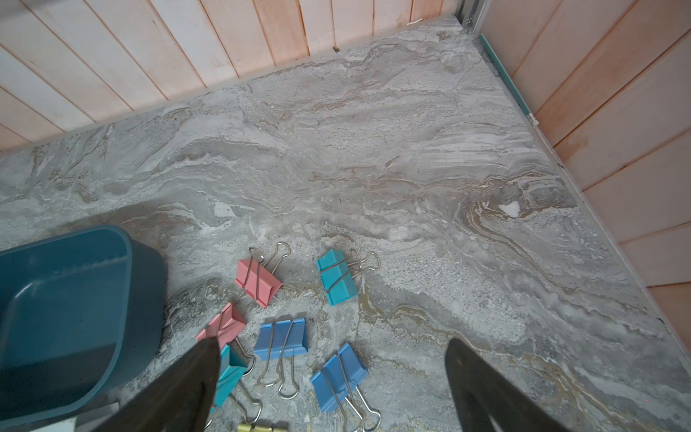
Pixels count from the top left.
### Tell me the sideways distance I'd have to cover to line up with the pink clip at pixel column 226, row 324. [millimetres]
Left 114 millimetres.

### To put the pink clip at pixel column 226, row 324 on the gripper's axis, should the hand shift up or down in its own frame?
Down.

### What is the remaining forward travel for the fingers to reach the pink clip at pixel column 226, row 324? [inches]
4.6 inches.

